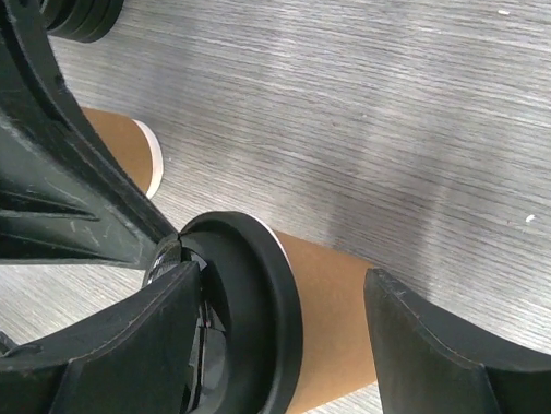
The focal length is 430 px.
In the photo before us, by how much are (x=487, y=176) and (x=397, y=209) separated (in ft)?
0.15

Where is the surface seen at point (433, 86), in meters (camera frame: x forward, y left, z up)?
(0.203, -0.075, 0.057)

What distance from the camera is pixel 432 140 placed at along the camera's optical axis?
8.10 inches

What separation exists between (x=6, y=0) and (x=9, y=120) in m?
0.04

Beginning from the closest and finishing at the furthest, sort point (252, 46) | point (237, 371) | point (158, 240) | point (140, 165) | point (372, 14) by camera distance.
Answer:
point (237, 371), point (158, 240), point (372, 14), point (252, 46), point (140, 165)

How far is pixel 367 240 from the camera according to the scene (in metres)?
0.23

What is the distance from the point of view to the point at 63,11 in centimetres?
28.2

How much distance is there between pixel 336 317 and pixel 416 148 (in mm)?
99

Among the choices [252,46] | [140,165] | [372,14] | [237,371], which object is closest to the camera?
[237,371]

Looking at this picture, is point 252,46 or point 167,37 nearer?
point 252,46

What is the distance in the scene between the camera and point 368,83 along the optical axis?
21.9 cm

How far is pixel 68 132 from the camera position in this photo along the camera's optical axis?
16.2cm

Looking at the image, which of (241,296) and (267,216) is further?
(267,216)

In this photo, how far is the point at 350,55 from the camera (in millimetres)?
222

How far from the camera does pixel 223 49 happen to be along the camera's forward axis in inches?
10.36

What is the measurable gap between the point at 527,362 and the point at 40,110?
162 millimetres

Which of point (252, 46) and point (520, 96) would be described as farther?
point (252, 46)

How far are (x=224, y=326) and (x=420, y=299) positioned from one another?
6.2 cm

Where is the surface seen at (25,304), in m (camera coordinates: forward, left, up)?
(0.425, 0.248, -0.097)

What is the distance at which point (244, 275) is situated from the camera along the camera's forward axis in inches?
5.50

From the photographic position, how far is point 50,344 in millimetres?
78

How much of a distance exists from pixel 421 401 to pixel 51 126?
0.15 m

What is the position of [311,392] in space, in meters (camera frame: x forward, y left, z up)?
(0.152, -0.013, -0.067)
